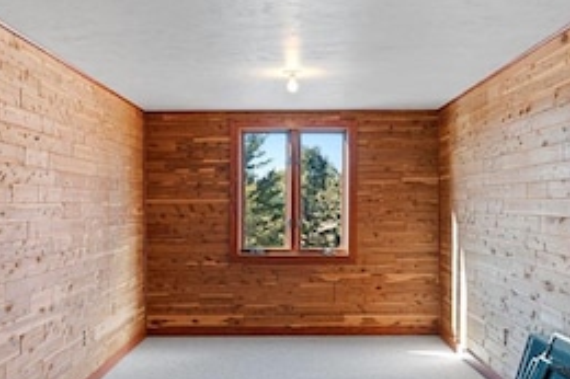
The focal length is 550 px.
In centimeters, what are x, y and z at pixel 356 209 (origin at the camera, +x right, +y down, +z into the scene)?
(79, 23, 608)

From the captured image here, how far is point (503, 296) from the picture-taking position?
4186mm

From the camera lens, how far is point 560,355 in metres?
3.08

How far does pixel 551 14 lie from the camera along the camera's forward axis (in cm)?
300

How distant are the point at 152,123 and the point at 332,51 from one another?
3003 mm

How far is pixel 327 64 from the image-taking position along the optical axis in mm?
4035

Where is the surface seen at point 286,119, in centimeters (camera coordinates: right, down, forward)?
(2, -76, 610)

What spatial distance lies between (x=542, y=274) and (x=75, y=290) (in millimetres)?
3278

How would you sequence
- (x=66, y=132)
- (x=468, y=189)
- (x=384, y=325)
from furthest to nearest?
1. (x=384, y=325)
2. (x=468, y=189)
3. (x=66, y=132)

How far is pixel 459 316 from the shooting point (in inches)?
207

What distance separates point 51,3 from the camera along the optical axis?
111 inches

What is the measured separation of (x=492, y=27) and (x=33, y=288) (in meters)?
3.17

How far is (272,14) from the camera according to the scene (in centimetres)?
295

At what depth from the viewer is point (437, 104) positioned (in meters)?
5.75

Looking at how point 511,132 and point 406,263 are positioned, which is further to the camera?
point 406,263

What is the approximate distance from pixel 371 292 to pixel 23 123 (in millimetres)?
3974

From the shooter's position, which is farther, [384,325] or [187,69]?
[384,325]

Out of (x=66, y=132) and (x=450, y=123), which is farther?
(x=450, y=123)

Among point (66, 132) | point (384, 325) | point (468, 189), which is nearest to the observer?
point (66, 132)

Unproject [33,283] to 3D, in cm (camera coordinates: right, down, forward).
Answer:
(-155, 59, 343)

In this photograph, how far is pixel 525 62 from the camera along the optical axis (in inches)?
151

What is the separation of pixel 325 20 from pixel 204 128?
3.25 m

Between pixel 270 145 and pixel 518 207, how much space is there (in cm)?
302
